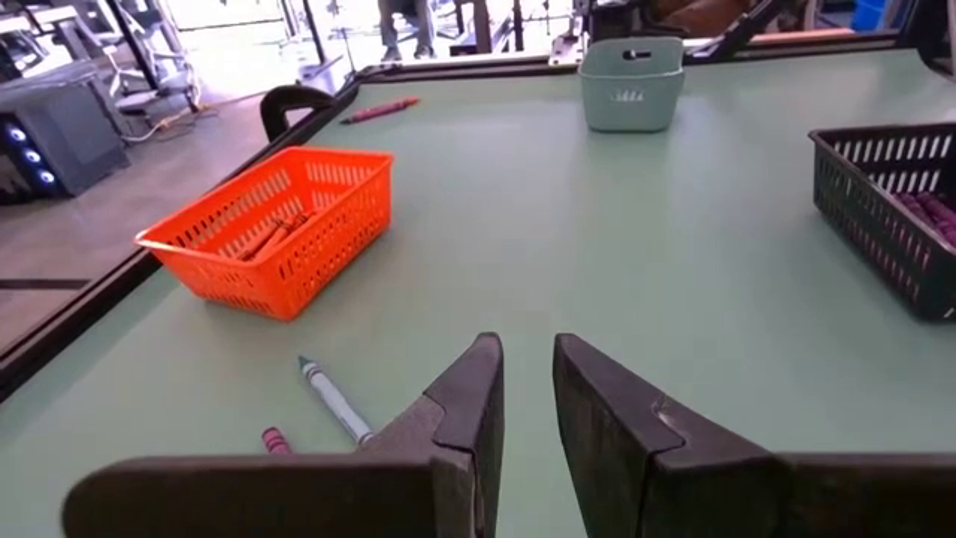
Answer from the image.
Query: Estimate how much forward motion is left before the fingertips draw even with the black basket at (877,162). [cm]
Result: 25.4 centimetres
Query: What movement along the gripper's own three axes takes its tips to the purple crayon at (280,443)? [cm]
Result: left: 11.8 centimetres, down: 11.6 centimetres, forward: 11.2 centimetres
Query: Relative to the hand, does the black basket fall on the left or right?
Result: right
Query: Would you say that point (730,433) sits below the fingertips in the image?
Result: yes
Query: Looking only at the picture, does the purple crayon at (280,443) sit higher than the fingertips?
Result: no
